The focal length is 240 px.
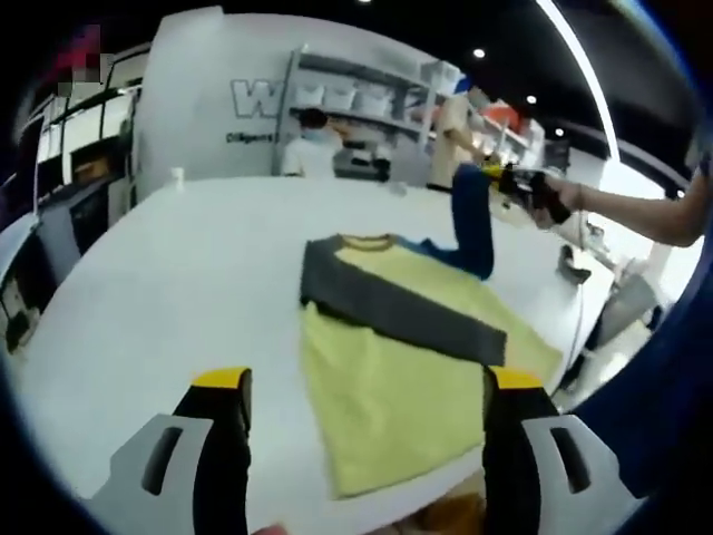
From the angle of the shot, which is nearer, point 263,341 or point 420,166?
point 263,341

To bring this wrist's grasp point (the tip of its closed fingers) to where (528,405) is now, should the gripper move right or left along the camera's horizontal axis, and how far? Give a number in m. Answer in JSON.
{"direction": "right", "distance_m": 0.065}

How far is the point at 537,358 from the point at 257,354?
1.253 feet

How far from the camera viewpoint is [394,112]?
2668 millimetres

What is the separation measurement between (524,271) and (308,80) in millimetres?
2823

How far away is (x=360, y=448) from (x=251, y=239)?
41.5 cm

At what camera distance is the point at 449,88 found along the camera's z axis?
6.993 feet

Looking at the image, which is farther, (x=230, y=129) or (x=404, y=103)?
(x=404, y=103)

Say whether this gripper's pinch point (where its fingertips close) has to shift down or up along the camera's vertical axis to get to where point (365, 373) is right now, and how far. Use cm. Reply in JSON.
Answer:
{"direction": "down", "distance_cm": 5.8}

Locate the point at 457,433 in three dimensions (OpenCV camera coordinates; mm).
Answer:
(91, 159, 173)

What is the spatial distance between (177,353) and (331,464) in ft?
0.635

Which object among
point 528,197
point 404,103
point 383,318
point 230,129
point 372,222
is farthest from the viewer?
point 404,103

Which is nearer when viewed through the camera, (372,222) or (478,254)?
(478,254)

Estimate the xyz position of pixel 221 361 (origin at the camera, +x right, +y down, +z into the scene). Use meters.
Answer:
(-0.147, 0.098, 0.200)

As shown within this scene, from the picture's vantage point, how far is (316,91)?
174.3 centimetres

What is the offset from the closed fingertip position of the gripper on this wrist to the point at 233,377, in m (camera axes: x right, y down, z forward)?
(-0.055, -0.001, -0.038)

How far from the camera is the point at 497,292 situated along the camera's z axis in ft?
1.405

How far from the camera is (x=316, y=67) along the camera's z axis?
1.887 metres

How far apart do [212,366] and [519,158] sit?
16.608 feet

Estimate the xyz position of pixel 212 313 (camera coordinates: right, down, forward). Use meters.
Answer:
(-0.190, 0.059, 0.252)

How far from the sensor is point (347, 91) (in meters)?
1.825

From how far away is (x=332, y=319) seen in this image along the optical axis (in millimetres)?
285

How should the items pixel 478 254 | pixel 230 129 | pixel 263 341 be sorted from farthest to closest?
pixel 230 129
pixel 478 254
pixel 263 341

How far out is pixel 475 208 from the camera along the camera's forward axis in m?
0.421

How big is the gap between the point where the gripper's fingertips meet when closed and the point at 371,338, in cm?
14.6

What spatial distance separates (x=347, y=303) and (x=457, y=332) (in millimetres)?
156

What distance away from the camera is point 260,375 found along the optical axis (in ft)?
0.659
